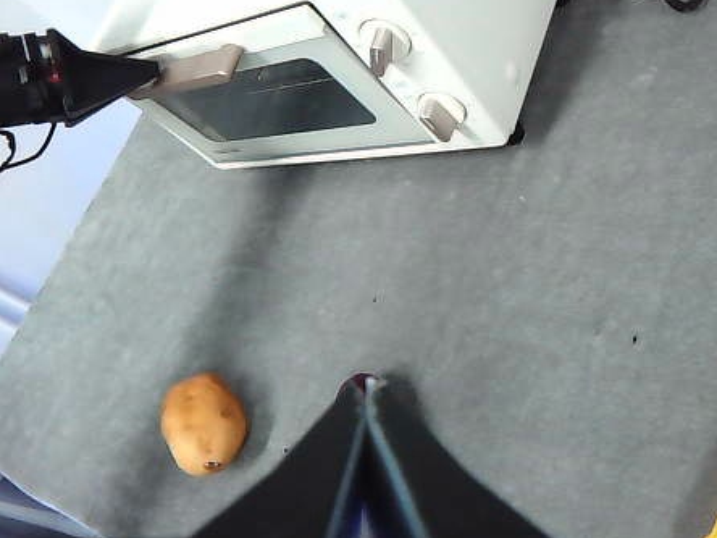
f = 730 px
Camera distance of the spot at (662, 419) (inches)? 16.2 inches
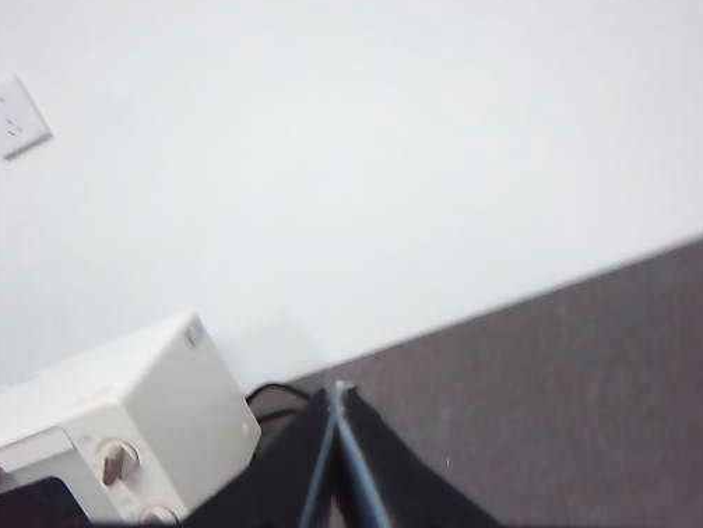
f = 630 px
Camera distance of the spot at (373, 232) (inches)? 33.4 inches
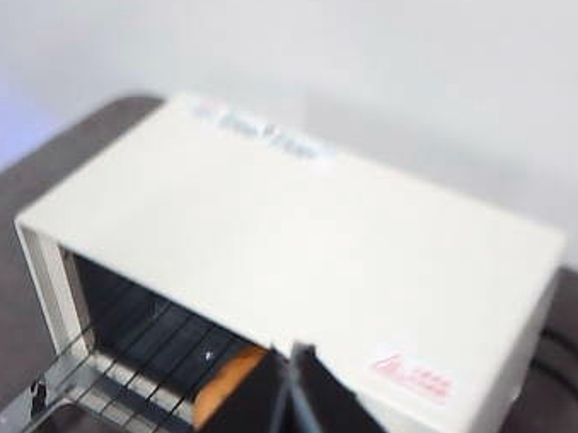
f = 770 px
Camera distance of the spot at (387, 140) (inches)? 33.1 inches
